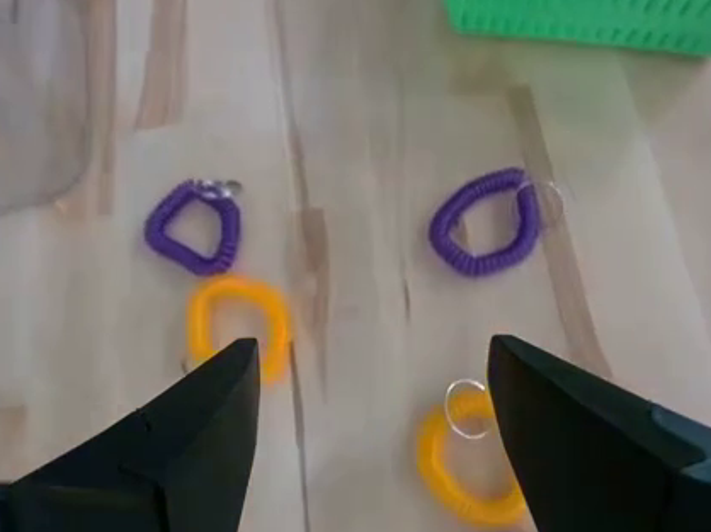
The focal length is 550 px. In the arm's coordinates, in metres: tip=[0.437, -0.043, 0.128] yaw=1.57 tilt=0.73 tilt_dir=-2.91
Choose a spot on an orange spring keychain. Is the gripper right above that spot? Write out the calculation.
Orange spring keychain: at (468, 403)
Spot straight below the gripper: (422, 420)
Gap right in the image ≈ 0.020 m
Gap up in the image ≈ 0.007 m
Image right, in the arm's axes = (cos(yaw), sin(yaw)) = (cos(1.57), sin(1.57)) = (0.001, 1.000)
Image up, in the arm's axes = (-sin(yaw), cos(yaw)) = (-1.000, 0.001)
Move = gap right * image right + gap up * image up = 0.020 * (0.001, 1.000) + 0.007 * (-1.000, 0.001) = (-0.007, 0.020) m
New position = tip + move = (0.437, -0.043) + (-0.007, 0.020) = (0.430, -0.023) m
Distance to move = sqrt((-0.007)^2 + 0.020^2) = 0.021 m
Lined up (within 0.02 m)? 0.021 >= 0.02, so no
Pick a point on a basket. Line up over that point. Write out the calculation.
Basket: at (669, 11)
Spot straight below the gripper: (422, 420)
Gap right in the image ≈ 0.116 m
Gap up in the image ≈ 0.164 m
Image right, in the arm's axes = (cos(yaw), sin(yaw)) = (cos(1.57), sin(1.57)) = (0.001, 1.000)
Image up, in the arm's axes = (-sin(yaw), cos(yaw)) = (-1.000, 0.001)
Move = gap right * image right + gap up * image up = 0.116 * (0.001, 1.000) + 0.164 * (-1.000, 0.001) = (-0.164, 0.116) m
New position = tip + move = (0.437, -0.043) + (-0.164, 0.116) = (0.273, 0.073) m
Distance to move = sqrt((-0.164)^2 + 0.116^2) = 0.201 m
Already lined up (within 0.02 m)? 0.201 >= 0.02, so no
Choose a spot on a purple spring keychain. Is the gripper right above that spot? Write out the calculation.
Purple spring keychain: at (502, 181)
Spot straight below the gripper: (422, 420)
Gap right in the image ≈ 0.043 m
Gap up in the image ≈ 0.106 m
Image right, in the arm's axes = (cos(yaw), sin(yaw)) = (cos(1.57), sin(1.57)) = (0.001, 1.000)
Image up, in the arm's axes = (-sin(yaw), cos(yaw)) = (-1.000, 0.001)
Move = gap right * image right + gap up * image up = 0.043 * (0.001, 1.000) + 0.106 * (-1.000, 0.001) = (-0.106, 0.043) m
New position = tip + move = (0.437, -0.043) + (-0.106, 0.043) = (0.331, 0.000) m
Distance to move = sqrt((-0.106)^2 + 0.043^2) = 0.114 m
Lined up (within 0.02 m)? 0.114 >= 0.02, so no
